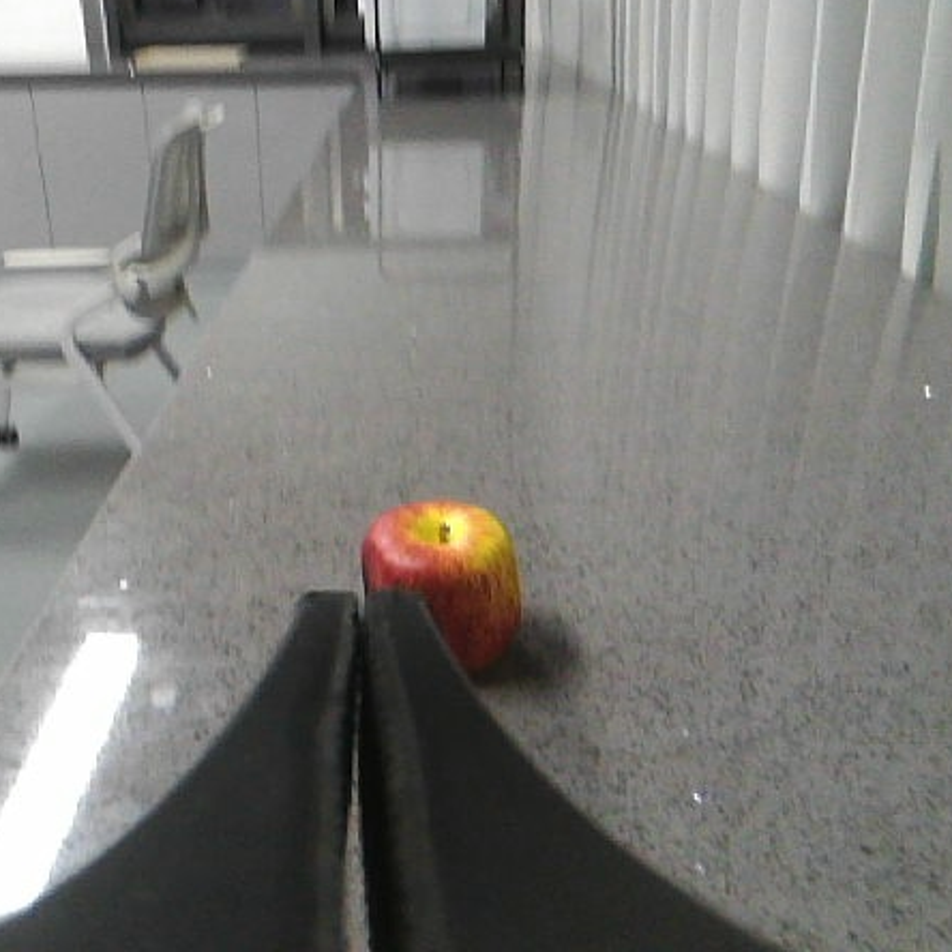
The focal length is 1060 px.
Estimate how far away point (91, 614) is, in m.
0.53
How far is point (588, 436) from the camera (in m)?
0.72
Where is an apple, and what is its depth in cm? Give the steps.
Position in the image: (447, 554)
Opposite edges: (384, 515), (518, 623)
Span in the image = √((518 − 384)² + (623 − 515)²) = 172 px
Real span ≈ 7.5 cm
Distance from the camera = focal length × real span ÷ span in the image = 1060 × 7.5 ÷ 172 = 46.2 cm
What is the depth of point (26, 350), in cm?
226.7
